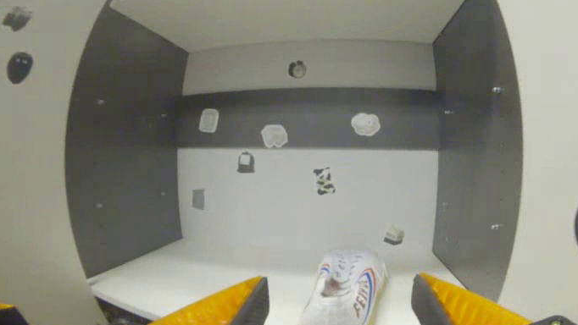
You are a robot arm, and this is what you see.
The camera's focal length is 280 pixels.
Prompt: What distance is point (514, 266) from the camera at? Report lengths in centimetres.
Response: approximately 16 cm

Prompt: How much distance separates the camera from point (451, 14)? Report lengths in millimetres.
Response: approximately 297 mm

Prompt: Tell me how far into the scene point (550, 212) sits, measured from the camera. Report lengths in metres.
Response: approximately 0.13 m

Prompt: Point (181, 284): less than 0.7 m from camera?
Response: yes

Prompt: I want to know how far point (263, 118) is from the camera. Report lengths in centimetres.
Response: approximately 49 cm

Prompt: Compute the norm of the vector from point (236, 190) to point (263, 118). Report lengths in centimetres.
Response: approximately 16 cm

